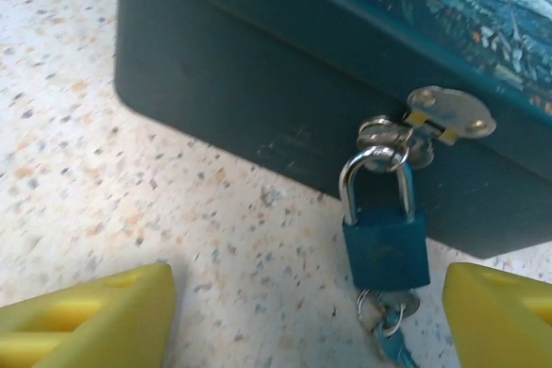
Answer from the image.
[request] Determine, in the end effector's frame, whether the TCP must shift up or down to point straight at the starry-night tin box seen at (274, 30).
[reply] up
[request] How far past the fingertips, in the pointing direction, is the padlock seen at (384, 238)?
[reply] 1.8 cm
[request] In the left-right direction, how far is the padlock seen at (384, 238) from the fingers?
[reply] right 2.3 cm
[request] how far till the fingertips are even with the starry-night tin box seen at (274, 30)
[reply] 1.3 cm
